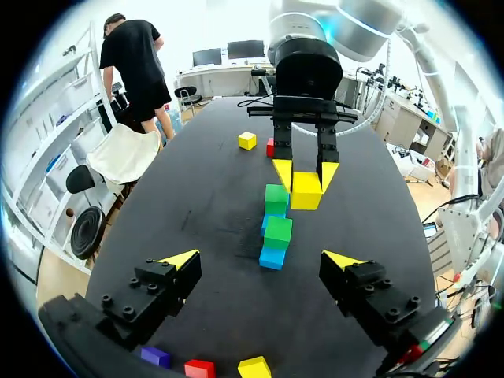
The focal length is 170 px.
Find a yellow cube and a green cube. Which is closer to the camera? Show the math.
Yellow cube: at (247, 141), depth ≈ 36.7 cm
Green cube: at (279, 228), depth ≈ 19.4 cm
Compare the depths: 19.4 < 36.7
Closer to the camera: green cube
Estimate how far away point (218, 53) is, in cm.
213.8
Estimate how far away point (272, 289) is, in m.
0.196
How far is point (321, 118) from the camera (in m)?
0.169
